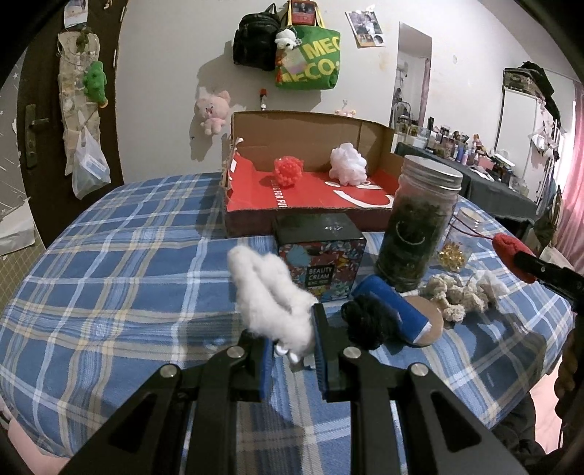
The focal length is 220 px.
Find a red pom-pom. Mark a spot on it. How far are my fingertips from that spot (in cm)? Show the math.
Where the fingertips would meet: at (292, 312), depth: about 13.1 cm
Red pom-pom: at (287, 172), depth: about 37.8 cm
Ahead = object depth - fingertip depth = 37.8 - 13.1 = 24.7 cm
Right of the fingertips: about -0.9 cm
Down from the fingertips: about -17.8 cm
Total distance = sqrt(ahead^2 + right^2 + down^2) = sqrt(24.7^2 + (-0.9)^2 + (-17.8)^2) = 30.5 cm
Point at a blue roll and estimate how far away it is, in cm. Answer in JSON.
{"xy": [404, 311], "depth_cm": 15.8}
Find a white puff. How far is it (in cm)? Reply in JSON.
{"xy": [347, 163], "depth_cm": 41.1}
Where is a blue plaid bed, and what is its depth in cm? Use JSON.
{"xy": [120, 256], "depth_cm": 21.6}
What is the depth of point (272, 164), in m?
0.463
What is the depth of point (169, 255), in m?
0.225
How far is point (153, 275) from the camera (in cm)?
19.8
